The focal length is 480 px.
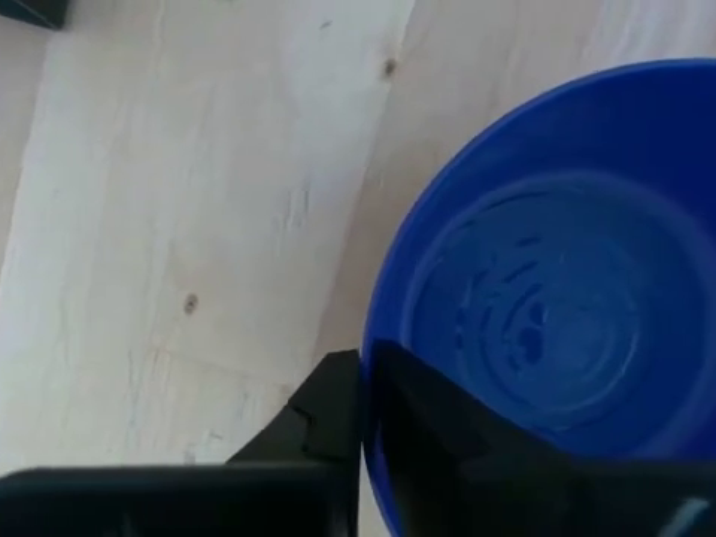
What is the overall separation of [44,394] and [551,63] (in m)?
0.171

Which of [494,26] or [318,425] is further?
[494,26]

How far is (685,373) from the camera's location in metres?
0.137

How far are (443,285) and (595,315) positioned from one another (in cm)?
4.3

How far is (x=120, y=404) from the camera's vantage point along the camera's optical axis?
0.448 feet

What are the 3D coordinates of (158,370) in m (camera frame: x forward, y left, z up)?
(0.136, 0.058, -0.030)

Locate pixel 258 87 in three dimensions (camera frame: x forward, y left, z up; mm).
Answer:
(126, 26, 48)

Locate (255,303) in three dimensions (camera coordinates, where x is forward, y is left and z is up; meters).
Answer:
(0.135, 0.029, -0.010)

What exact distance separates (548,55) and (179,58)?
0.098 meters

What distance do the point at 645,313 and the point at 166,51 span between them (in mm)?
146

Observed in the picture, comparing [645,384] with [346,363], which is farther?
[645,384]

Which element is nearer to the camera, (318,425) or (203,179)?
(318,425)

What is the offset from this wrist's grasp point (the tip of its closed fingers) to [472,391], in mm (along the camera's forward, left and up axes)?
(26, -31, -14)

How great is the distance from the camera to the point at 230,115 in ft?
0.415

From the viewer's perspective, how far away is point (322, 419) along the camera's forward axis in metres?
0.068

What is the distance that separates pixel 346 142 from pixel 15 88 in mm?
90

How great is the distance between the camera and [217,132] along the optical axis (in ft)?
0.416

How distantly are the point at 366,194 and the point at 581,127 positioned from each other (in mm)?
53

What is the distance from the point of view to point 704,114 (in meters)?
0.107

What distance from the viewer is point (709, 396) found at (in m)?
0.135

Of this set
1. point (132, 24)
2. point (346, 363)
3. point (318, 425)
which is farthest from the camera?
point (132, 24)

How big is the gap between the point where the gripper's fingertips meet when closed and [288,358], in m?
0.035

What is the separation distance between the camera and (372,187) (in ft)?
0.433

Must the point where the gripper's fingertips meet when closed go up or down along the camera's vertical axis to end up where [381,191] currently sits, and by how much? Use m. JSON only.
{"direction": "up", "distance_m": 0.041}

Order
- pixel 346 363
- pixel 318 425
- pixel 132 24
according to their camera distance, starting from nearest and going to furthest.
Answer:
pixel 318 425 < pixel 346 363 < pixel 132 24

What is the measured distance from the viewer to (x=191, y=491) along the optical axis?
0.034 metres

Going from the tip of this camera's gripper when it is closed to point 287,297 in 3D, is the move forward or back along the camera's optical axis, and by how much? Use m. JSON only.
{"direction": "forward", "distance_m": 0.026}
